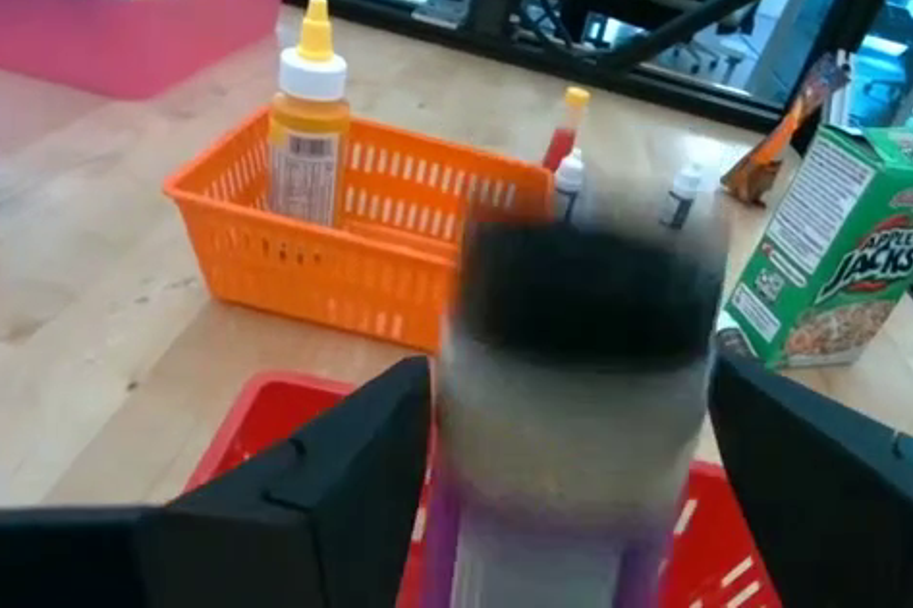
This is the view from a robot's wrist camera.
Prompt: How far is the dark cap at [583, 331] from the end of the gripper fingers? Measure in centimeters.
Response: Around 2.9 centimetres

